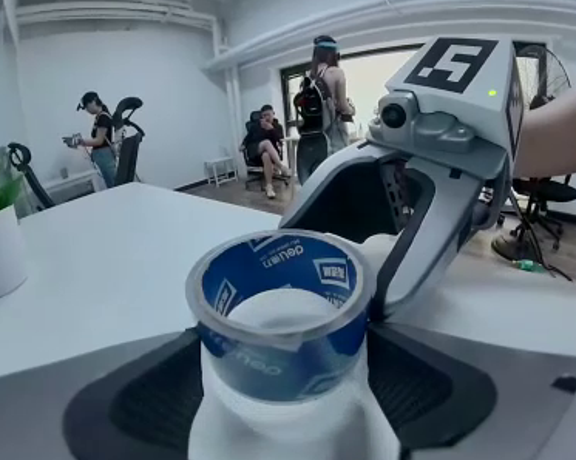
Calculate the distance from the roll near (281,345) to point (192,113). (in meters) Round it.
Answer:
4.10 m
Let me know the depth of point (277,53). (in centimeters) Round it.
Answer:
286 cm
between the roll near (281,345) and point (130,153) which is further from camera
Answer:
Point (130,153)
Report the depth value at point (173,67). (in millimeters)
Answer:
2826 mm
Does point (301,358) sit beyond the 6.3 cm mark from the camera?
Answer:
Yes
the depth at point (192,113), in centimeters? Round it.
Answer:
334 cm
